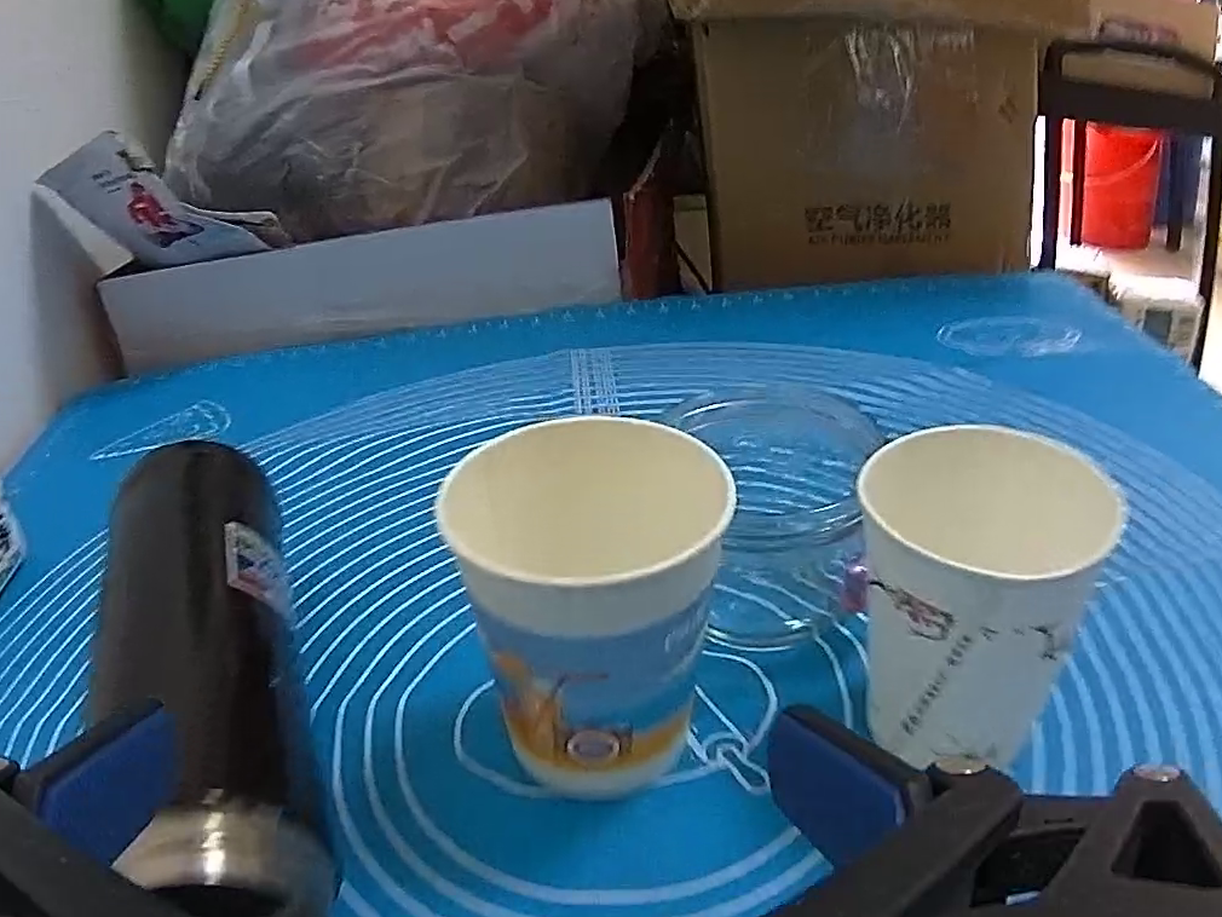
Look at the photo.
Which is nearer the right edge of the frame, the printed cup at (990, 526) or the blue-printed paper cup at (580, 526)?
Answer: The printed cup
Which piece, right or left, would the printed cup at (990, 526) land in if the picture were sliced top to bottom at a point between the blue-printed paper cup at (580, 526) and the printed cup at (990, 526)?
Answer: Right
